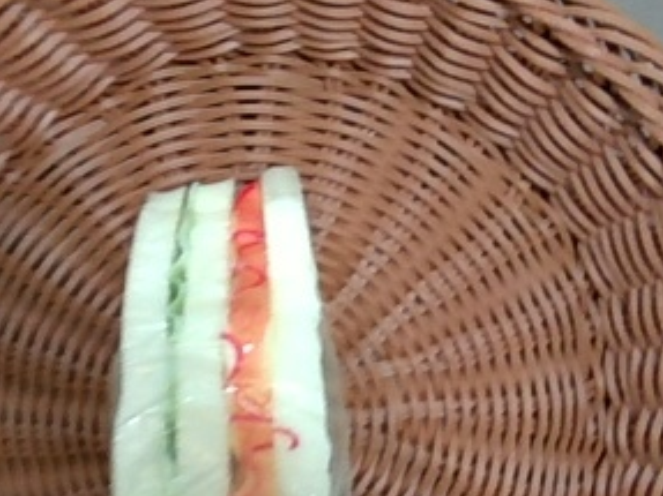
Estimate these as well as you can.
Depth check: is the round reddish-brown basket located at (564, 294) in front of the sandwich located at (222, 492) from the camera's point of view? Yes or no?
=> no
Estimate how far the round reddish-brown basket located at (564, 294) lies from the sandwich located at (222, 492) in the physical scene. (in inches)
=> Straight line: 5.5 inches.
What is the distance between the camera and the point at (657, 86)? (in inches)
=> Around 9.5 inches.
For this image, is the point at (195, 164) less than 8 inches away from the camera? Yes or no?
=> no
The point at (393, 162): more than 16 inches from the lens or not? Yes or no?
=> no
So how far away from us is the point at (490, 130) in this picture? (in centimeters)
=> I'd say 28.1 centimeters.
